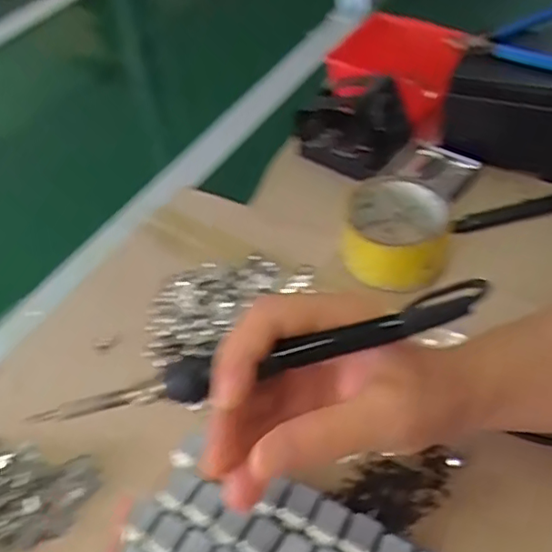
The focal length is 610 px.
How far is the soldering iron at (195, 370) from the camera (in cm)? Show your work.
Edge pixels: (32, 422), (486, 282)
True size across the line of sight ≈ 21.5 cm
Size in the image = sqrt((486 - 32)^2 + (422 - 282)^2) = 475 px
Distance = focal length * true size / size in the image = 610 * 21.5 / 475 = 27.6 cm
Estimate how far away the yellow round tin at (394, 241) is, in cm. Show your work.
Edge pixels: (394, 176), (394, 291)
True size across the line of sight ≈ 9.2 cm
Size in the image = 291 - 176 = 115 px
Distance = focal length * true size / size in the image = 610 * 9.2 / 115 = 48.8 cm
